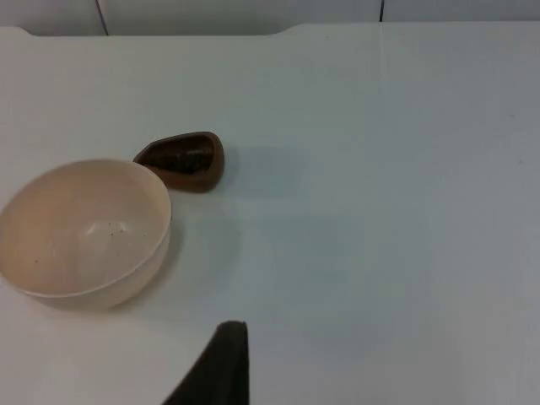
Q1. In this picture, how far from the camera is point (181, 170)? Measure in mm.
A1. ~533 mm

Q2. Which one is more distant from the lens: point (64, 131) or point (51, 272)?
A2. Point (64, 131)

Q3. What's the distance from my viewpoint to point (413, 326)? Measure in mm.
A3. ~419 mm

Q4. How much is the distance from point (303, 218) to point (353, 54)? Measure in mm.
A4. ~290 mm

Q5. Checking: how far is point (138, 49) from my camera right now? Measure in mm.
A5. ~710 mm

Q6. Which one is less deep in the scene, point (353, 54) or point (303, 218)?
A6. Point (303, 218)

